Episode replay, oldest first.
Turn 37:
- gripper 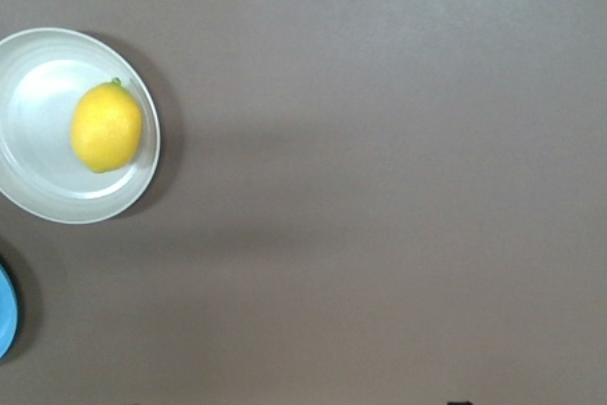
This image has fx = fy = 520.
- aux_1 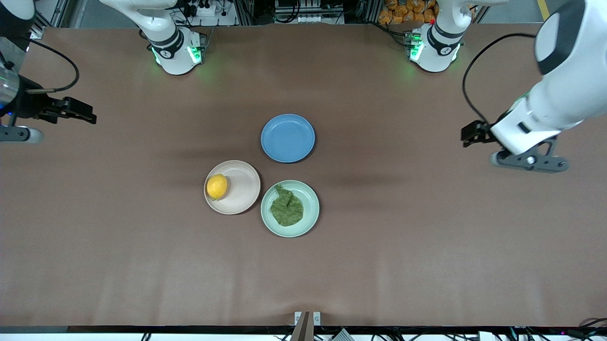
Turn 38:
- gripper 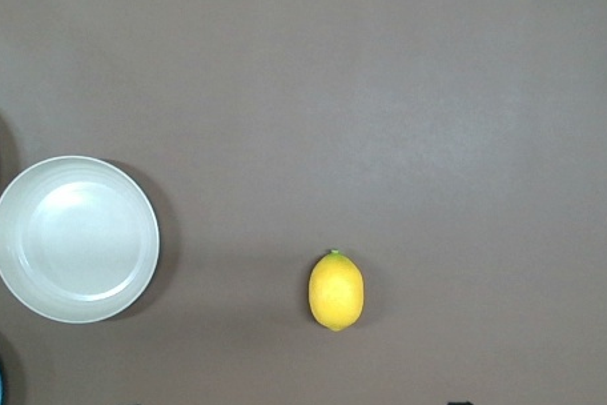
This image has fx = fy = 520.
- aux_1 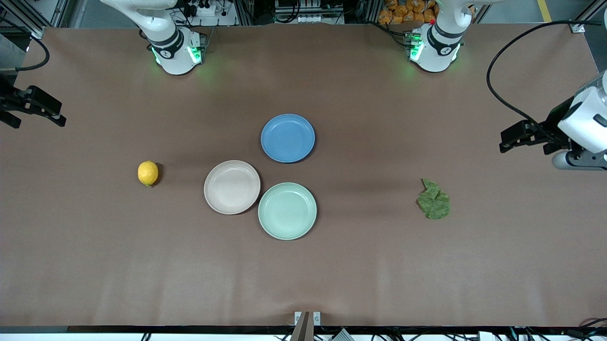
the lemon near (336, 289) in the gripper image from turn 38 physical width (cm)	6.3
